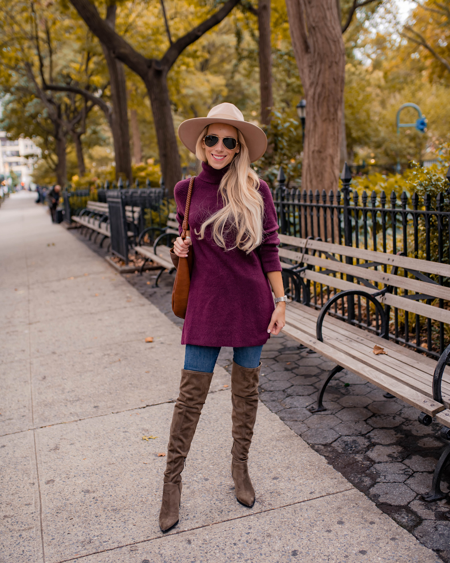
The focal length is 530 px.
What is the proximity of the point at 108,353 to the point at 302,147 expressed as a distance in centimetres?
1093

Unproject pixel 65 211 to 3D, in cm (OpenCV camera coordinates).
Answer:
(-616, -268, 2044)

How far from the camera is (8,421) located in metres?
3.83

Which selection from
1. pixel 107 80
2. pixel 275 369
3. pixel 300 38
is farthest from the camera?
pixel 107 80

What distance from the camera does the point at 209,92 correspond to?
1260 inches

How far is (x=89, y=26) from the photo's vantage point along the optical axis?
459 inches

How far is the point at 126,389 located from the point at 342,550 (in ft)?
7.68

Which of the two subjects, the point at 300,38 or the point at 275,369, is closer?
the point at 275,369

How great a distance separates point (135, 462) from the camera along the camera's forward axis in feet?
10.4

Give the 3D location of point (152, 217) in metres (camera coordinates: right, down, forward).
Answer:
(-1.39, -1.22, 10.16)

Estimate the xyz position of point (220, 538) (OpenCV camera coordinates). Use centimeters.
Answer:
(-2, 119, 247)

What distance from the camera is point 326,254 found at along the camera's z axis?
5.13 meters

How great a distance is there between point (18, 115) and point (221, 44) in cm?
1357

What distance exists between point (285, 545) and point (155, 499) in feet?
2.51

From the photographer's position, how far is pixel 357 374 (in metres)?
3.26

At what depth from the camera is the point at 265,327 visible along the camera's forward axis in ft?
8.59

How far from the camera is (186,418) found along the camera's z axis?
2.58m

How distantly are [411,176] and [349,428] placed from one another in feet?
9.75

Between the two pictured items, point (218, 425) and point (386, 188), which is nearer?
point (218, 425)

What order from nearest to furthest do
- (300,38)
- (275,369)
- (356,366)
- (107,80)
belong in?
(356,366), (275,369), (300,38), (107,80)

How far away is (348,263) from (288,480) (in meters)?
2.86

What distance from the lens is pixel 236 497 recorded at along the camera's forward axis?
275cm

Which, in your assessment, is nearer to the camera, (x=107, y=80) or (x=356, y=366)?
(x=356, y=366)
